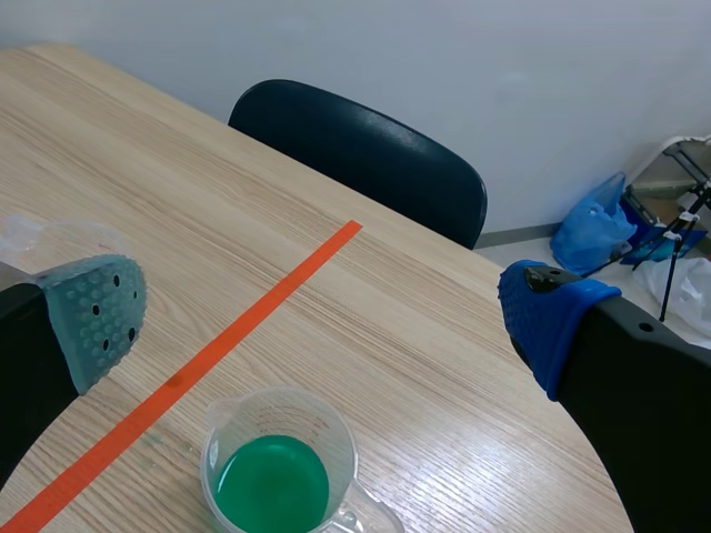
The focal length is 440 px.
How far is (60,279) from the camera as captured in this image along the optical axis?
8.3 cm

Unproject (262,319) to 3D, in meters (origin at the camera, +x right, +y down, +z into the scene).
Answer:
(-0.100, 0.055, 0.437)

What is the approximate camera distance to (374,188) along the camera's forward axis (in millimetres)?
659

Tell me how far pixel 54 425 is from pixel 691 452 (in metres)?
0.394

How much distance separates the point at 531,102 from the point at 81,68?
1149 mm

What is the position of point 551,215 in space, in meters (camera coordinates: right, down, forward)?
(0.788, -0.201, 1.804)

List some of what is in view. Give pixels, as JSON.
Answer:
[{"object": "green beaker", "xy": [278, 476]}]

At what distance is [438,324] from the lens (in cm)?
48.3

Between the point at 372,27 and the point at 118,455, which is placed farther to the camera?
the point at 372,27

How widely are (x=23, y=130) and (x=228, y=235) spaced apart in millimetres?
329

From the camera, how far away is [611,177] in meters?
1.752

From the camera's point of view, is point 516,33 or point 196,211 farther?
point 516,33

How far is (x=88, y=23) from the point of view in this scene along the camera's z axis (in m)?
0.753

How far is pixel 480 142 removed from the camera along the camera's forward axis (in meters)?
1.341

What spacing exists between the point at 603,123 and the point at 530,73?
1.509ft

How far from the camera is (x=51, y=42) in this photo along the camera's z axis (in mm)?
751

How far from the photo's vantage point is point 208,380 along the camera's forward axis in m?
0.377

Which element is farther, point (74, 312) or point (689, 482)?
point (74, 312)
